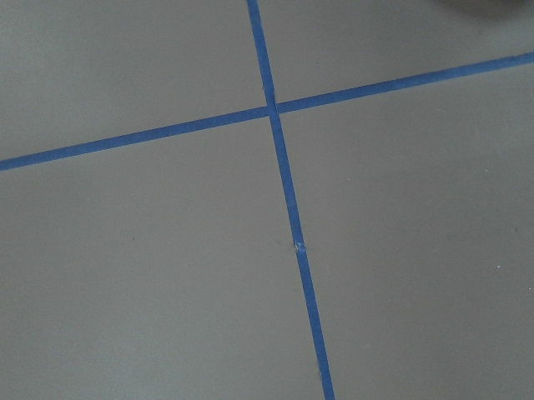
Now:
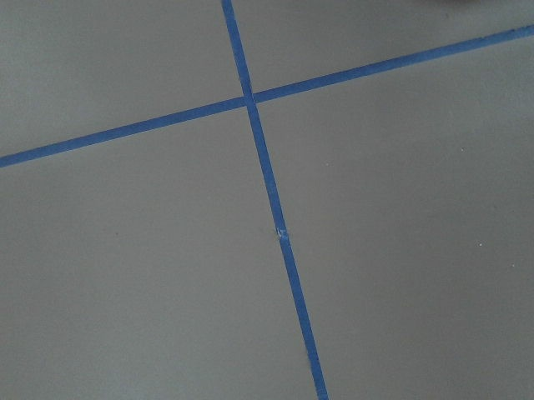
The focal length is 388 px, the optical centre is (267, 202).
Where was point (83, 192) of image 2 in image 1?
[101, 195]
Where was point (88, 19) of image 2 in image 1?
[111, 19]
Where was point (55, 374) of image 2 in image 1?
[68, 374]
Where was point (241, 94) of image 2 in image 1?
[264, 104]
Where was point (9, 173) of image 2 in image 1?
[27, 174]
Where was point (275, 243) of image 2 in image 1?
[292, 256]
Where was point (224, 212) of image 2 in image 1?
[242, 223]
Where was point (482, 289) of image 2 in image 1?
[497, 311]
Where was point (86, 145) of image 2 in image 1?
[105, 149]
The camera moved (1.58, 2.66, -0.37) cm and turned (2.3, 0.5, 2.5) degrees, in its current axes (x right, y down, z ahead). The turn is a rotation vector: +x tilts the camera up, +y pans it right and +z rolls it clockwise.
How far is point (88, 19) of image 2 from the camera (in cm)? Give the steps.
In image 1: (111, 19)
Lens distortion: small
With the camera's turn undone = (111, 19) rotated by (-2.3, -0.5, -2.5) degrees = (102, 44)
Parallax in y = 44 - 19 = 25 px
Pixels from centre = 44 - 202 = -158 px
Depth = (focal length × move down - pixels from centre × move ahead) / parallax = (388 × 2.66 - (-158) × (-0.37)) / 25 = (1032.08 - 58.46) / 25 = 973.62 / 25 = 38.9 cm
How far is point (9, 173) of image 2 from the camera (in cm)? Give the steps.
In image 1: (27, 174)
Lens distortion: small
With the camera's turn undone = (27, 174) rotated by (-2.3, -0.5, -2.5) degrees = (22, 200)
Parallax in y = 200 - 173 = 27 px
Pixels from centre = 200 - 202 = -2 px
Depth = (focal length × move down - pixels from centre × move ahead) / parallax = (388 × 2.66 - (-2) × (-0.37)) / 27 = (1032.08 - 0.74) / 27 = 1031.34 / 27 = 38.2 cm
